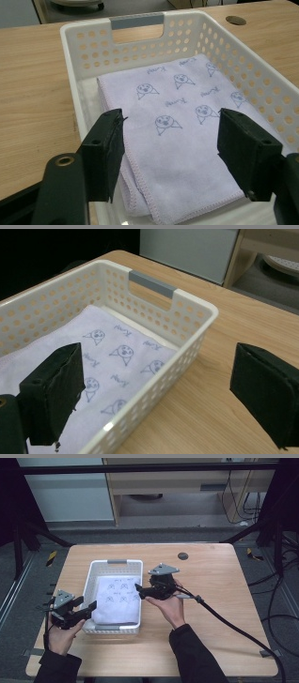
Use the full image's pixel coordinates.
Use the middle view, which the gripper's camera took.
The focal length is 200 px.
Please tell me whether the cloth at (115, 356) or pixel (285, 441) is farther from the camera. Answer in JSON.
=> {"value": "cloth at (115, 356)"}
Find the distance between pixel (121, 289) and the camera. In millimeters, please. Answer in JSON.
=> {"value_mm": 320}
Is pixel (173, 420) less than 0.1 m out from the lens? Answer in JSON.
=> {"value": false}
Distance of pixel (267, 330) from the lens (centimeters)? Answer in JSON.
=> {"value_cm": 33.3}
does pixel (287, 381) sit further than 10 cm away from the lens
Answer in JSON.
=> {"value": false}
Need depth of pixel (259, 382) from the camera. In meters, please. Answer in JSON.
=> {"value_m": 0.080}
